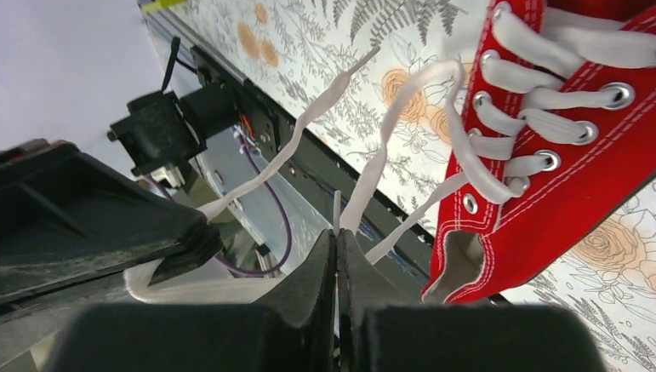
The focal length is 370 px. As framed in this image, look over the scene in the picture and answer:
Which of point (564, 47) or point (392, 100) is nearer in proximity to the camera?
point (564, 47)

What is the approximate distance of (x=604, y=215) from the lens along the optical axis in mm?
155

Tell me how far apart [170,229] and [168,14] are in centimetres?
53.9

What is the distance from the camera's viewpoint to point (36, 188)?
0.14 meters

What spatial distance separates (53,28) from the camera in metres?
0.58

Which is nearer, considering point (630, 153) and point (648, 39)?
point (648, 39)

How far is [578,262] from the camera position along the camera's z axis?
0.21 metres

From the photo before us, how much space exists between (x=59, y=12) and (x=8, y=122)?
20.5 cm

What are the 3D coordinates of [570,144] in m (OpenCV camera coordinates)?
(0.089, -0.015, 0.130)

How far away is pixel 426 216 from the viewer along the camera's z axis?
310 mm

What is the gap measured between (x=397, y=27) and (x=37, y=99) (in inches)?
26.23

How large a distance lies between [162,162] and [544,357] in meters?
0.46

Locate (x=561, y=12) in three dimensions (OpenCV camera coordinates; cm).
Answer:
(7.6, -5.6, 11.6)

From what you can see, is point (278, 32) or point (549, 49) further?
point (278, 32)

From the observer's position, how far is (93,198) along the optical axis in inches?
5.95

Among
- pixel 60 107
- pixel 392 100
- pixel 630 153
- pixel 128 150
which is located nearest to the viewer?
pixel 630 153

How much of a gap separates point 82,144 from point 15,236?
0.70 metres

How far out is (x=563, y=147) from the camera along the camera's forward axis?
132 mm

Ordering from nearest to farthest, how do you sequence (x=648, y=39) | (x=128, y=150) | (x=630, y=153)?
1. (x=648, y=39)
2. (x=630, y=153)
3. (x=128, y=150)

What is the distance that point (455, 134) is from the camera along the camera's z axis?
0.15 meters

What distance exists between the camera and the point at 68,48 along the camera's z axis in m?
0.61

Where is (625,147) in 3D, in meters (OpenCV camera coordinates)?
(0.104, -0.013, 0.123)

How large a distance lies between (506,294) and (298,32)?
273mm
